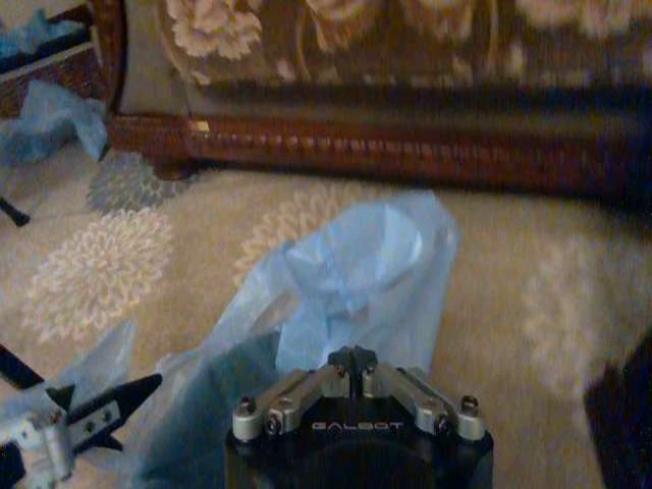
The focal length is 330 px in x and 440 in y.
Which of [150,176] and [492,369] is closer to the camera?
[492,369]

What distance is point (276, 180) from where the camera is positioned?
925 millimetres

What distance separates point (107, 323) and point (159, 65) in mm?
447

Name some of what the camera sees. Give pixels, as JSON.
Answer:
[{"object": "bag", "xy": [345, 265]}]

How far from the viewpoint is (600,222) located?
0.727 metres

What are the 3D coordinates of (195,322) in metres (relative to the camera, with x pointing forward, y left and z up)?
(0.670, 0.271, -0.106)

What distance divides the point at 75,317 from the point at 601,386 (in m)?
0.955

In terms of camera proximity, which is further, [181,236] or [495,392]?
[181,236]

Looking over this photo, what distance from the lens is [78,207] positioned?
36.56 inches

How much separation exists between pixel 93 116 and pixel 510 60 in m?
1.218

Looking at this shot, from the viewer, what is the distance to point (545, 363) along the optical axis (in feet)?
1.822

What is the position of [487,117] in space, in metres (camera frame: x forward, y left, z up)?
(0.664, -0.318, 0.203)

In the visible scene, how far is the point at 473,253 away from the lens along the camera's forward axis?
2.324 feet

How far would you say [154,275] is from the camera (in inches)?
29.67

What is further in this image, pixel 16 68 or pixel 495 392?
pixel 16 68

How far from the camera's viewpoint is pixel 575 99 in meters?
0.609

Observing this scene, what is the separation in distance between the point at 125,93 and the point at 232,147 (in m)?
0.291

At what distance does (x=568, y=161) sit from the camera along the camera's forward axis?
2.172 feet
